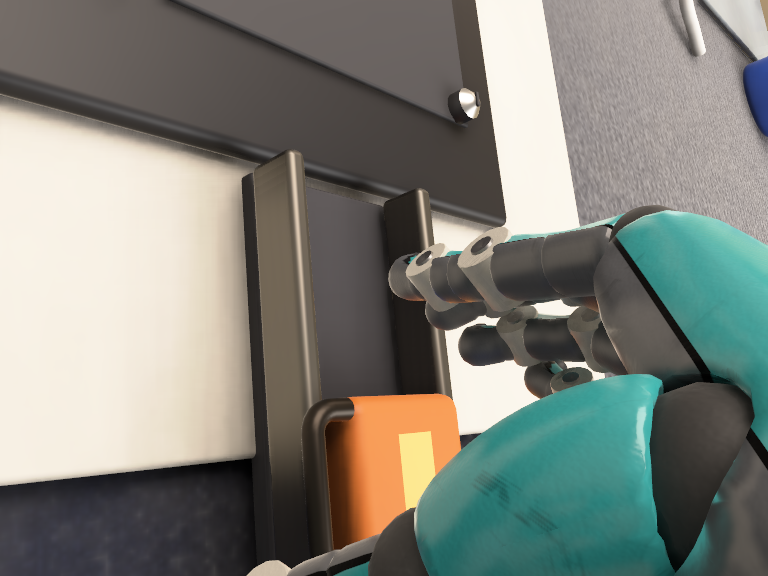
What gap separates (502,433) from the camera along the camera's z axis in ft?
0.207

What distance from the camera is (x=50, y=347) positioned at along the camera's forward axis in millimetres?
182

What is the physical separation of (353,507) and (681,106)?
64.5 centimetres

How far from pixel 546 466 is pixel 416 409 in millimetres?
169

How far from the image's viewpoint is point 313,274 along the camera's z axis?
25.0 centimetres

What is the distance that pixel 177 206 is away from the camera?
221mm

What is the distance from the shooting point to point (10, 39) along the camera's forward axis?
18.4 centimetres

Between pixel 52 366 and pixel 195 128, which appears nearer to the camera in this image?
pixel 52 366

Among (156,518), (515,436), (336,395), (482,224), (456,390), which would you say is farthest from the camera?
(482,224)

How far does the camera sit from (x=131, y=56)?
0.691 feet

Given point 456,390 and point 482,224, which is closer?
point 456,390

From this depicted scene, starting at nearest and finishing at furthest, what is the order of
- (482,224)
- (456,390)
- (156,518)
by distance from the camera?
(156,518) < (456,390) < (482,224)

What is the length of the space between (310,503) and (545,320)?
0.093 meters

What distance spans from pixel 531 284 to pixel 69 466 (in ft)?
0.461

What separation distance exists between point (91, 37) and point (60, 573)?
15.4 centimetres

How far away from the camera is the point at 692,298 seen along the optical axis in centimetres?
6.6

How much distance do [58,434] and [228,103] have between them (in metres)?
0.123

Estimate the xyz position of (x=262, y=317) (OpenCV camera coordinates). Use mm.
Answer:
(-41, 10, 223)

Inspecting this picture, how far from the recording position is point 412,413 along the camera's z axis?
0.728 ft

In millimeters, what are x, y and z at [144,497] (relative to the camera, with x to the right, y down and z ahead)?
(-72, 63, 202)

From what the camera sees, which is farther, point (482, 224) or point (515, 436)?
point (482, 224)

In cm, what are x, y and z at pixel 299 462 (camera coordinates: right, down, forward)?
(-2.6, 5.3, 20.3)

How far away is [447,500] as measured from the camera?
6.4 centimetres
